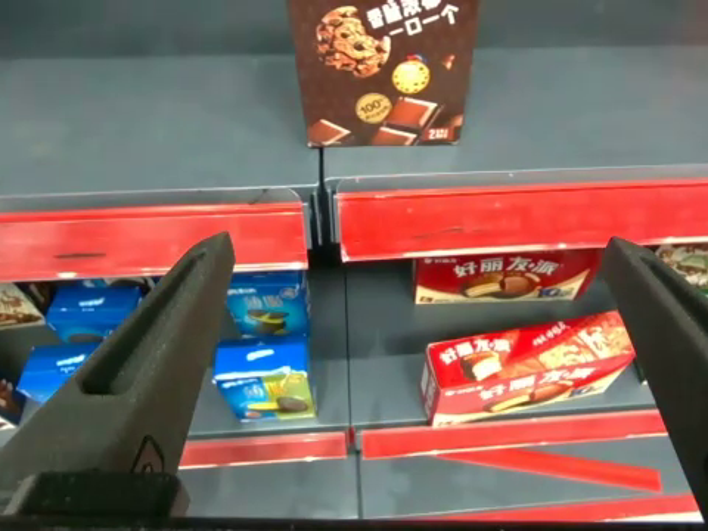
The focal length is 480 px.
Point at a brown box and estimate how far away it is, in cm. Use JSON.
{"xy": [382, 67], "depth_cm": 26.0}
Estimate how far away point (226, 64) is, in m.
0.35
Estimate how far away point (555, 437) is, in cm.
63.8
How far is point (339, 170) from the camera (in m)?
0.29
